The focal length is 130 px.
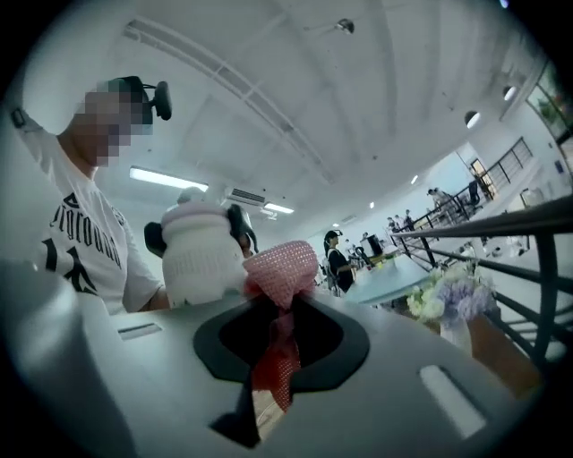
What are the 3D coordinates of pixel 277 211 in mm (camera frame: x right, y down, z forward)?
(-290, -379, 3611)

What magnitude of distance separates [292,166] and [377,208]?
9.469ft

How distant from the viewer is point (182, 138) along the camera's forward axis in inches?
60.69

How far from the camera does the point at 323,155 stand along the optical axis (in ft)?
10.11

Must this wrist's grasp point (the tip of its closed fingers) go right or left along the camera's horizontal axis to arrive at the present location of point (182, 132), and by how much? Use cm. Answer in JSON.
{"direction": "left", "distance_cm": 156.4}

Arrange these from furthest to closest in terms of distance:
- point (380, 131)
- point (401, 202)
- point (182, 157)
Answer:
point (401, 202) → point (380, 131) → point (182, 157)

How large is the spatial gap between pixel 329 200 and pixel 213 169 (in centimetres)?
349.1

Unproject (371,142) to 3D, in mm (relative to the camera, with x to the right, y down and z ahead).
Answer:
(2291, -2291, 3059)

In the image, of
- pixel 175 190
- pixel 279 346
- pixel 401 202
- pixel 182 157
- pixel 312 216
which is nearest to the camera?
pixel 279 346

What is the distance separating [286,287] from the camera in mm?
88

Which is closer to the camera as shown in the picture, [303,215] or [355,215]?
[355,215]

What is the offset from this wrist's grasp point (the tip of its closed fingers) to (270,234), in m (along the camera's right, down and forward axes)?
(-0.630, 0.290, 4.914)

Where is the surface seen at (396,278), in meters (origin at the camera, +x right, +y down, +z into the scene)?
(0.987, 0.485, 1.001)

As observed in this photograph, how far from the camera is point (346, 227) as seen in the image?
4296mm

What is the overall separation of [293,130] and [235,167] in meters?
1.31

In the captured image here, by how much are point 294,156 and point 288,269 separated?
9.830 feet

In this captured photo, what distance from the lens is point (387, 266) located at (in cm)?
151.1

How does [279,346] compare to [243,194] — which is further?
[243,194]

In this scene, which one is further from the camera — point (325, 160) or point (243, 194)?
point (325, 160)

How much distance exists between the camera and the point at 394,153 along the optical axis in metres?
3.11

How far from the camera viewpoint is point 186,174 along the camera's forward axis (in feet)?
6.93

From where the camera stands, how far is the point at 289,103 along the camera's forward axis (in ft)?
5.72

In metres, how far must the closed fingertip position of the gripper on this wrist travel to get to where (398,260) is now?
2.01

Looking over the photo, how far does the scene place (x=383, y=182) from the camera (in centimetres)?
348.8

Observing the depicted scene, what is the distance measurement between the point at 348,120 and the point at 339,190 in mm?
2178

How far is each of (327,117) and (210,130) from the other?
2106mm

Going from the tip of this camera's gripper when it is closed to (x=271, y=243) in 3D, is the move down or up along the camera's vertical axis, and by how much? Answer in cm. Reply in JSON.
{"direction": "down", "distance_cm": 60.6}
